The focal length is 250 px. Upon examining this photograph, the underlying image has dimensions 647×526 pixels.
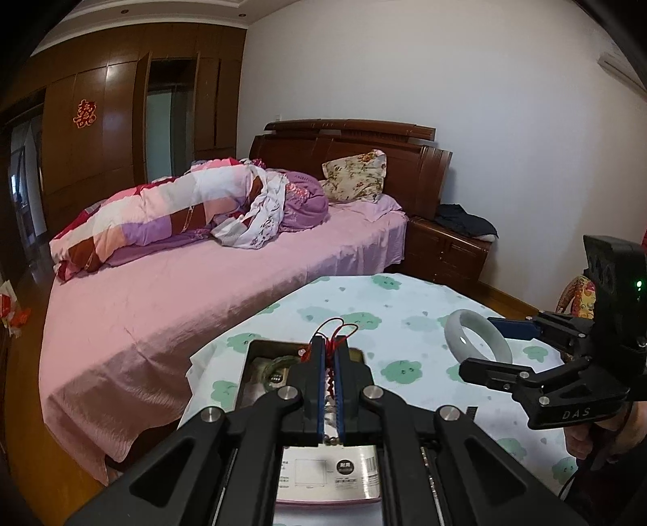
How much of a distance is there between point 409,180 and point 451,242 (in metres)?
0.49

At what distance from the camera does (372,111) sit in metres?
1.61

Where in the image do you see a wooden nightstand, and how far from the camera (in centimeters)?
[445,246], 131.1 centimeters

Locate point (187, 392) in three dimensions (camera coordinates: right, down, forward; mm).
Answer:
(-402, 328, 586)

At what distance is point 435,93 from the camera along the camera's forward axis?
124.6cm

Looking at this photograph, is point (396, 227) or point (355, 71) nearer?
point (396, 227)

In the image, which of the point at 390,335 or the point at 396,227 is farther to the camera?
the point at 396,227

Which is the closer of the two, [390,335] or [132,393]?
[390,335]

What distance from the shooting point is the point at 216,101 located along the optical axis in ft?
7.51

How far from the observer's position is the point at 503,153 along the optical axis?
1.14 m

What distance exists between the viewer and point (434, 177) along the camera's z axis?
134.8cm

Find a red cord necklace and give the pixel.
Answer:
(330, 346)

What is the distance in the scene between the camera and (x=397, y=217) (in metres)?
1.40

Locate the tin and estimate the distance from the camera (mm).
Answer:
[258, 346], 302 mm

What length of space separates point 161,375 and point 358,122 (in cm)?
191.5

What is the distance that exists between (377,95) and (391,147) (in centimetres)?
55.0

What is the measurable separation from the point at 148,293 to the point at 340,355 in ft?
2.55

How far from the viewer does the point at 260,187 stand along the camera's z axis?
1068 mm

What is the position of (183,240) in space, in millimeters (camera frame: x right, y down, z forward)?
(-601, -161, 921)

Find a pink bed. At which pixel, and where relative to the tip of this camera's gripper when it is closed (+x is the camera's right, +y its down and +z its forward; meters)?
(182, 291), offset (-0.439, 0.003, 0.539)

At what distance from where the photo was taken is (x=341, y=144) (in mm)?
1698

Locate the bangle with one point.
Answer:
(454, 330)
